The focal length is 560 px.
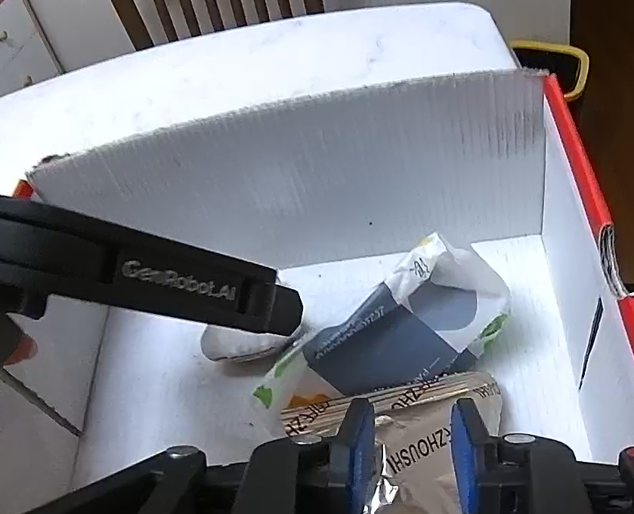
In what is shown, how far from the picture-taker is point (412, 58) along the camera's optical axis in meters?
0.434

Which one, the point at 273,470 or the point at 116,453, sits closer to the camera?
the point at 273,470

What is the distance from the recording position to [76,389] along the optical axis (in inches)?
11.02

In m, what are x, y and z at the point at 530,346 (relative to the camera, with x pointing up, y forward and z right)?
(-0.042, 0.244, 0.098)

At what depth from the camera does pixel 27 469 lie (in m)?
0.235

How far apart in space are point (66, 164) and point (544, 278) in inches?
9.60

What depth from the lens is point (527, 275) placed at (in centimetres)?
26.6

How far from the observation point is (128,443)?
0.276 meters

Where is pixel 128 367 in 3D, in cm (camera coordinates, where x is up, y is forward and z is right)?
(-6.1, 30.6, -11.0)

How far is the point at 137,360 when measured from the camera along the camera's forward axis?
30.7cm

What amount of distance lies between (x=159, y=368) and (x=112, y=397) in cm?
3.3

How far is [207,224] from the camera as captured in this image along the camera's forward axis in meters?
0.277

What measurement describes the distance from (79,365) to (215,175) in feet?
0.428

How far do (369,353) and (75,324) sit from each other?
0.169m

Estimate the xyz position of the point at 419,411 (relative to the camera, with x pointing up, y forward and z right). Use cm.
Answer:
(-6.0, 20.8, 3.9)

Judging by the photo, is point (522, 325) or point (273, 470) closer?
point (273, 470)

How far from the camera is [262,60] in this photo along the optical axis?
49.4cm

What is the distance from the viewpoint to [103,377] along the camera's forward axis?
0.304 metres

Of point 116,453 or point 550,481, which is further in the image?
point 116,453

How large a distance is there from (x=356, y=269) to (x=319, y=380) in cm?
7.7

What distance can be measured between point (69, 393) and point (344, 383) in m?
0.153
